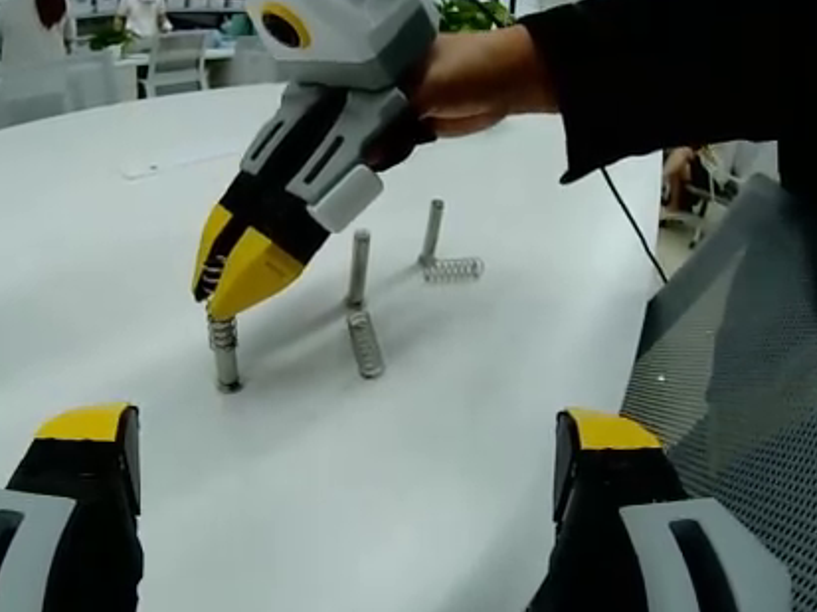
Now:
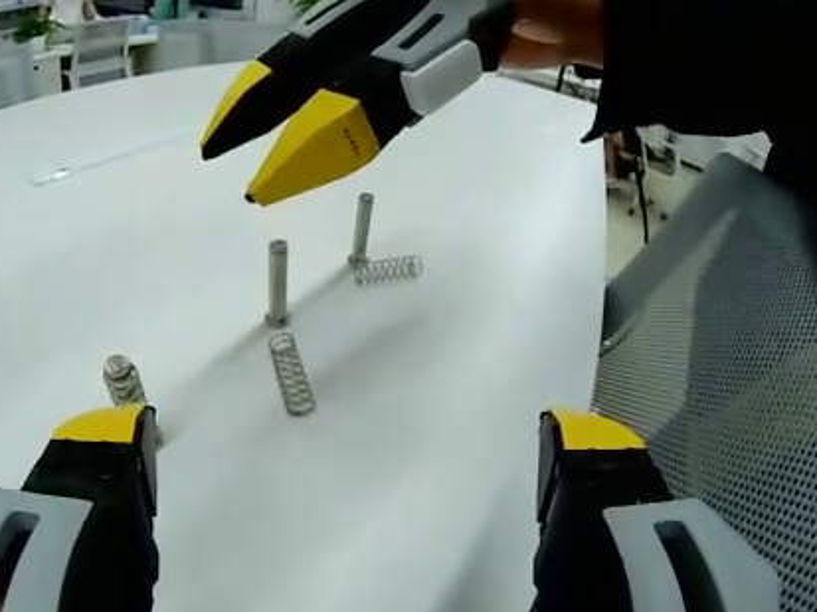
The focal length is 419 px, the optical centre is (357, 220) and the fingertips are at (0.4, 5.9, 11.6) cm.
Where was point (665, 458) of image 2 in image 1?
[689, 455]
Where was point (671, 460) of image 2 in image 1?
[694, 452]
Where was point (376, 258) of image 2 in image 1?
[444, 258]
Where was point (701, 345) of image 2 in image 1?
[725, 350]
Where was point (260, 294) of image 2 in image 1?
[340, 280]
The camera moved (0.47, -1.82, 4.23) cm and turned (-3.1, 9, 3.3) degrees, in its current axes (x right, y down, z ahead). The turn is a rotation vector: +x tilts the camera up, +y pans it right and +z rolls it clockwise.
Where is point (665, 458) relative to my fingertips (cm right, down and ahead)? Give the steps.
Match in image 1: (689, 455)
Lens distortion: too large to triangulate
Depth by eye ≈ 14.7 cm
Right of the camera ≈ 16.1 cm
Down from the camera ≈ 12.4 cm
From the fingertips = (right, down, depth) - fingertips = (16.1, 12.4, 14.7) - (0.4, 5.9, 11.6) = (15.7, 6.5, 3.1) cm
Would closing now pinch that exact spot? no
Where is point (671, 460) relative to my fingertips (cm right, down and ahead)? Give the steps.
Match in image 1: (694, 452)
Lens distortion: too large to triangulate
Depth by eye ≈ 14.2 cm
Right of the camera ≈ 16.1 cm
Down from the camera ≈ 12.3 cm
From the fingertips = (right, down, depth) - fingertips = (16.1, 12.3, 14.2) - (0.4, 5.9, 11.6) = (15.7, 6.4, 2.6) cm
Would closing now pinch that exact spot? no
